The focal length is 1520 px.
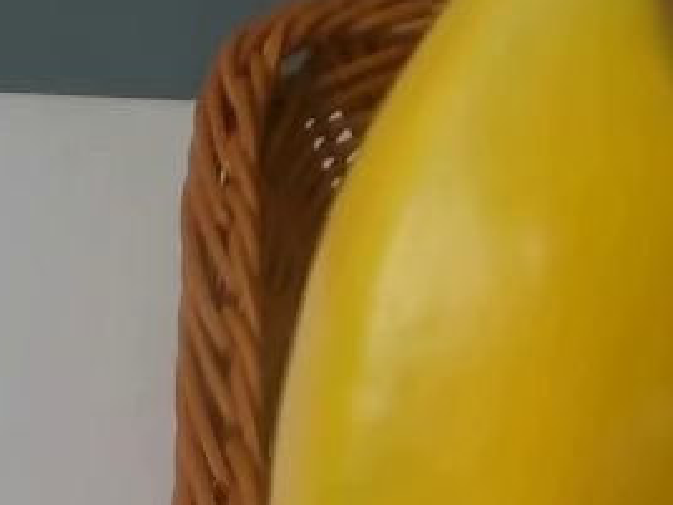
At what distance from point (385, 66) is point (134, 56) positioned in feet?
0.692

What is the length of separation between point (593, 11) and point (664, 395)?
0.075 feet

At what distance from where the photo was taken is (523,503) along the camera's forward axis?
0.079 meters

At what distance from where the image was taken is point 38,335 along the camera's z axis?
318mm

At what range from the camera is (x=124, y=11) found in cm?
47.2

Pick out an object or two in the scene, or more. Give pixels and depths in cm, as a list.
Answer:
- banana [521, 410]: 7.9 cm

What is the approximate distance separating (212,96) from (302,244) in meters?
0.032

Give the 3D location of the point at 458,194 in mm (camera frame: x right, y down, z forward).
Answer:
(7, -3, 83)

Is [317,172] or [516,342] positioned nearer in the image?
[516,342]

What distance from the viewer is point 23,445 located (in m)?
0.304

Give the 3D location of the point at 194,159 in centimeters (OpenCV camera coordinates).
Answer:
(-2.5, -1.6, 27.0)

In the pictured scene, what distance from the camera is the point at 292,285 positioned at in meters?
0.272

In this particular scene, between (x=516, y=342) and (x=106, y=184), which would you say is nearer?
(x=516, y=342)

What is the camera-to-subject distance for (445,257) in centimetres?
8.2

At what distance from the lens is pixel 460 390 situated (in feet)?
0.262

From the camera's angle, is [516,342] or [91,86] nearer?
[516,342]

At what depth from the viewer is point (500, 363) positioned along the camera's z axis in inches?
3.12
